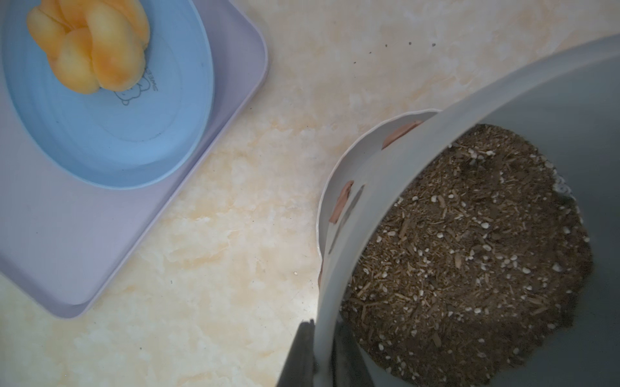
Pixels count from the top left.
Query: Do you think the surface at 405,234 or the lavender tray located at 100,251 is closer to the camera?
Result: The surface at 405,234 is nearer.
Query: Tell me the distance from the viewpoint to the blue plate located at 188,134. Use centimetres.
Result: The camera is 21.7 cm from the blue plate located at 188,134.
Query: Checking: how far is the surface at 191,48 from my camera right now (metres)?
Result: Roughly 0.204 m.
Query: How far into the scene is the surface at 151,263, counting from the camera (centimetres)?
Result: Roughly 24.8 cm.
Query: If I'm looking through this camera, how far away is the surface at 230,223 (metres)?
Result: It's roughly 0.237 m from the lens.
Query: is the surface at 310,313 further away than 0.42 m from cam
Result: No
